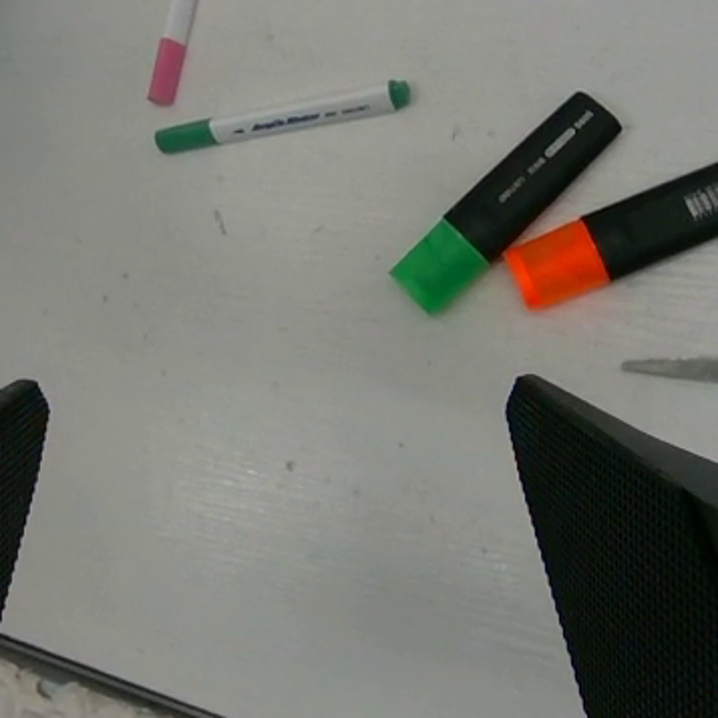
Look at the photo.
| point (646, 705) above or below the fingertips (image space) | below |
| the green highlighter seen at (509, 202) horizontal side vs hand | right |
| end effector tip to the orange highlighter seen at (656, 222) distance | 7.9 inches |
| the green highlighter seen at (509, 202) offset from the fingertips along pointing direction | 5.5 inches |
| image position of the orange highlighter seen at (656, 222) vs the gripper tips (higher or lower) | higher |
